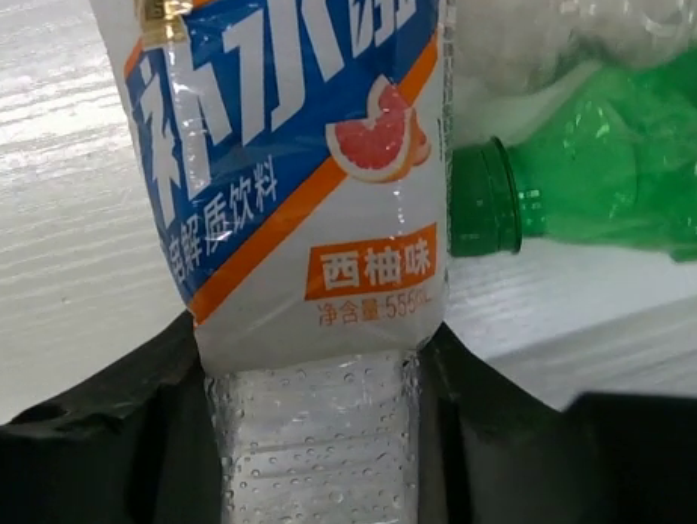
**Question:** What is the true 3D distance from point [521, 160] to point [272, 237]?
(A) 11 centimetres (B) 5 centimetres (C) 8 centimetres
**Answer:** C

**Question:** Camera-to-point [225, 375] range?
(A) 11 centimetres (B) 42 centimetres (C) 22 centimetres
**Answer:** A

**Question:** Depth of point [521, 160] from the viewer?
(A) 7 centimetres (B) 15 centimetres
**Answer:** B

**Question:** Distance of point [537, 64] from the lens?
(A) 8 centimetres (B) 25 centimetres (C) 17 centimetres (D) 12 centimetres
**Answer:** C

